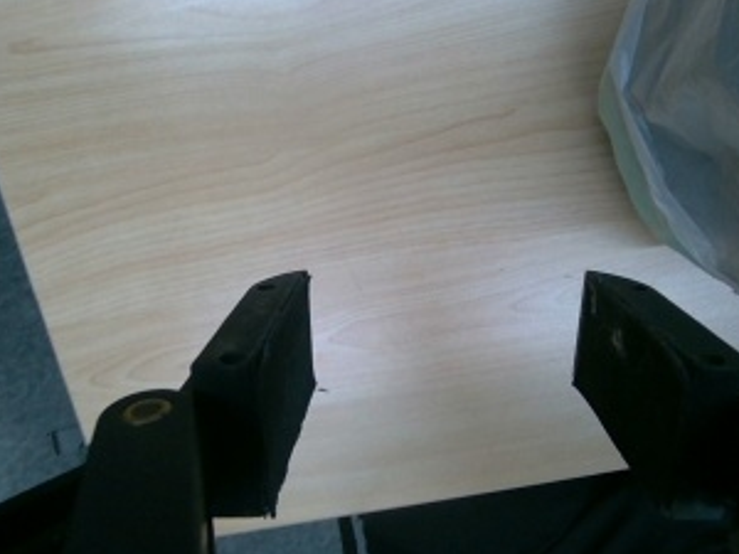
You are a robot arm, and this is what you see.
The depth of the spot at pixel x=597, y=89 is 34 centimetres.
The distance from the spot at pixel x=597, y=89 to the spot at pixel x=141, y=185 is 30 centimetres.
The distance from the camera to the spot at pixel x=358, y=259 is 37 centimetres.
